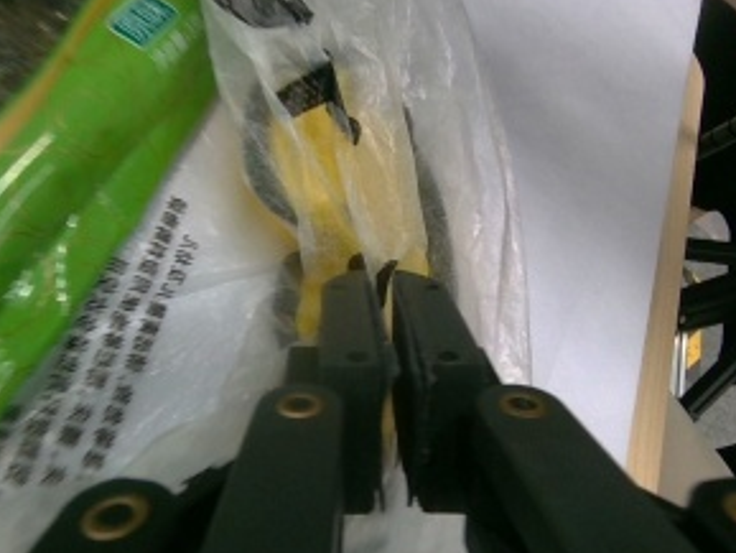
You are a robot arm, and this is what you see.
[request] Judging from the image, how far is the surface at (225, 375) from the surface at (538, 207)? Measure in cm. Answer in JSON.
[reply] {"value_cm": 11.9}
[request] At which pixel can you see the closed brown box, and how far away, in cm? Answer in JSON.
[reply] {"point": null, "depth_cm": null}
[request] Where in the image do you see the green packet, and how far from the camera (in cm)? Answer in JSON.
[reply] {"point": [3, 217], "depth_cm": 7.8}
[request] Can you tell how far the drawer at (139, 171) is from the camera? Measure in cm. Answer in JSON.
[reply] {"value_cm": null}
